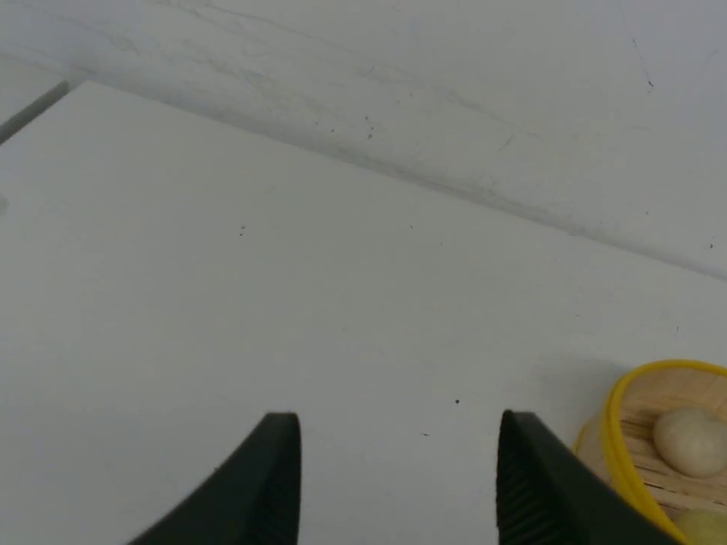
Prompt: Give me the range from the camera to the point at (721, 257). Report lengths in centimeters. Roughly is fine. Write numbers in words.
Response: Eighty centimetres

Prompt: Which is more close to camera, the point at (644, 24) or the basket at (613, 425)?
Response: The basket at (613, 425)

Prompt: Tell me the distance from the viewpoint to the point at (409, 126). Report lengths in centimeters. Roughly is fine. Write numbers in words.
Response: Seventy-five centimetres

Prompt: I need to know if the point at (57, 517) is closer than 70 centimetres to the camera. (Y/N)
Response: Y

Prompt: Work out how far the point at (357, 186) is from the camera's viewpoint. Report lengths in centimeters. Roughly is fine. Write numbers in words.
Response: Seventy centimetres

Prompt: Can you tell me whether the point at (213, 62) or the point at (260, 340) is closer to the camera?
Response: The point at (260, 340)

